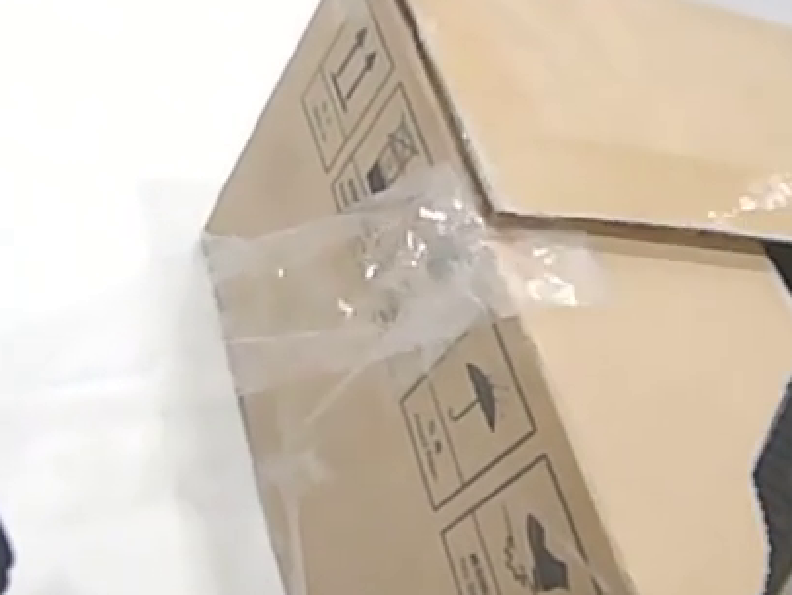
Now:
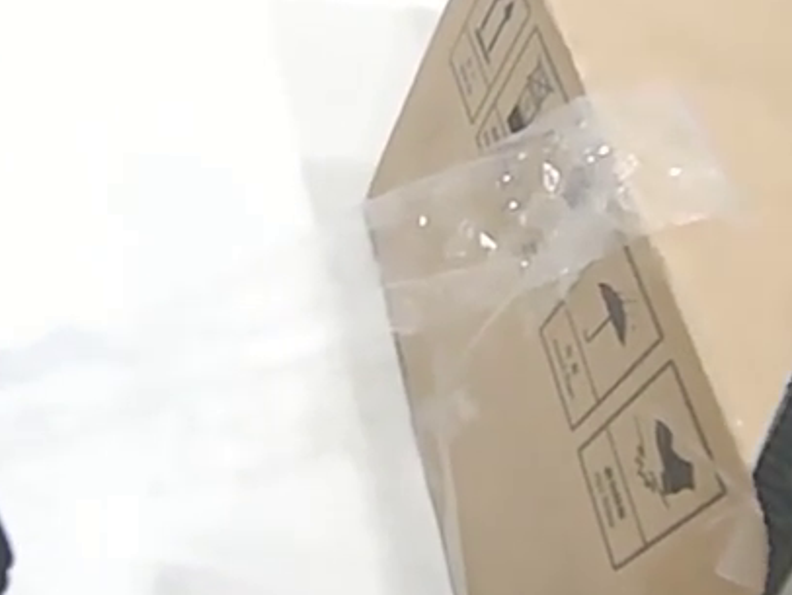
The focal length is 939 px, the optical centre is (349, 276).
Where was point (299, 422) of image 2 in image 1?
[135, 457]
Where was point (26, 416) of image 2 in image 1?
out of view
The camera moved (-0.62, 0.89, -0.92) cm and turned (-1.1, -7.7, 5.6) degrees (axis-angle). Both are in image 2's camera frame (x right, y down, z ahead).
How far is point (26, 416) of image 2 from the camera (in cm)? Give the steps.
Same point in image 1: out of view, so can't triangulate
Depth by eye ≈ 32.8 cm
